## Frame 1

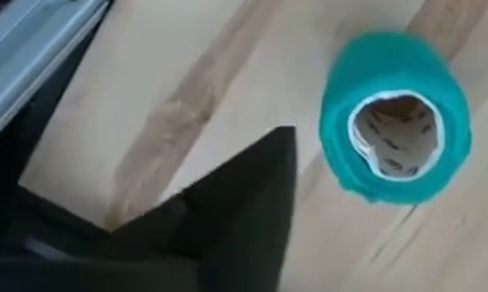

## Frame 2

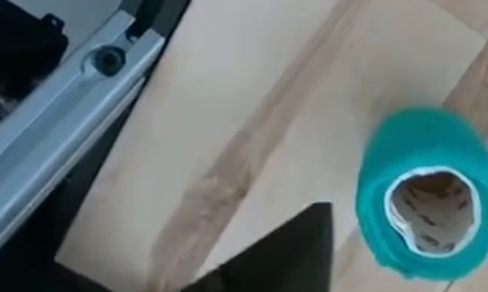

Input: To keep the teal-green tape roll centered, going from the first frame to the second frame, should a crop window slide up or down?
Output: down
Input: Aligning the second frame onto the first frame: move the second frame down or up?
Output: up
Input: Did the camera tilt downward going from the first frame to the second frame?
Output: no
